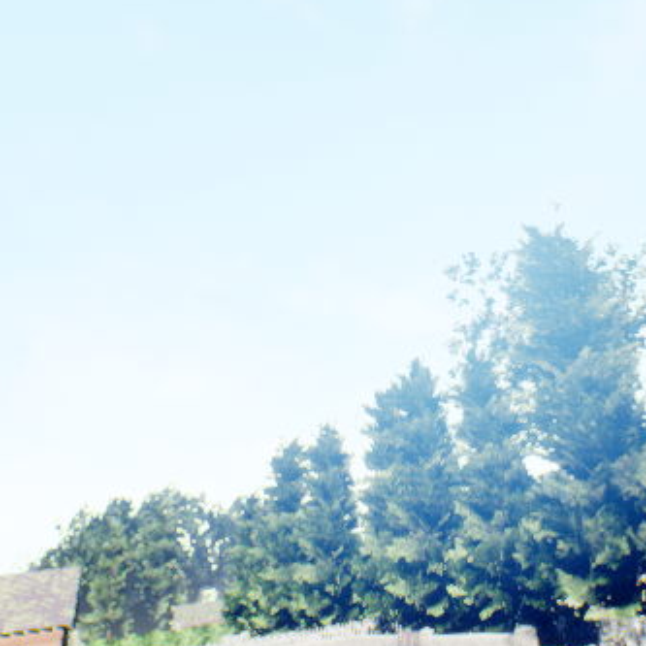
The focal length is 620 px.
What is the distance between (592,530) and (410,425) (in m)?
11.8

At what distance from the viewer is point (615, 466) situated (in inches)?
698

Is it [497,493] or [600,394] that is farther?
[497,493]

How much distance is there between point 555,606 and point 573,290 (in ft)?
36.7

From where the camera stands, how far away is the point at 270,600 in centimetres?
4458

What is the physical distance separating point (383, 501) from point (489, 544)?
34.4 feet

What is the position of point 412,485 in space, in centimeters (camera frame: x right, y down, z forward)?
(422, 719, 2802)

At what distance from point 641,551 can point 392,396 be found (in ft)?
46.4

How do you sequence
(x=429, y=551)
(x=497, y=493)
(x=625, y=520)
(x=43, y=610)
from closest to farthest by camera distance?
(x=625, y=520) → (x=497, y=493) → (x=429, y=551) → (x=43, y=610)

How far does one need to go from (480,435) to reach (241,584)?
135 ft

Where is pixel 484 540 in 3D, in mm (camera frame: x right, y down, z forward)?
(5884, 7668, 22106)

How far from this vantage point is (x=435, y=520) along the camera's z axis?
90.7ft

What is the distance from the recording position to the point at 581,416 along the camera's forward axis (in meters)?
18.6

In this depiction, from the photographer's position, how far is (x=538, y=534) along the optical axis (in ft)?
57.3

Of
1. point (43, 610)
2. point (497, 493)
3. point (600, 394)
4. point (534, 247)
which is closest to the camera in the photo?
point (600, 394)

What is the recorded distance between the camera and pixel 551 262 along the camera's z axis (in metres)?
20.5

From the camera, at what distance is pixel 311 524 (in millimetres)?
36720

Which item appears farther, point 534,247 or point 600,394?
point 534,247

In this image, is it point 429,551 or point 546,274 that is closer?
point 546,274

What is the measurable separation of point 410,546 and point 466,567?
11.4ft

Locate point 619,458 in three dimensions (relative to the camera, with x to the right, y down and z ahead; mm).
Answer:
(8938, 4066, 17761)

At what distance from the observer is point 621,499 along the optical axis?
18.2 m

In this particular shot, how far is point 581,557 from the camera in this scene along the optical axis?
58.3ft
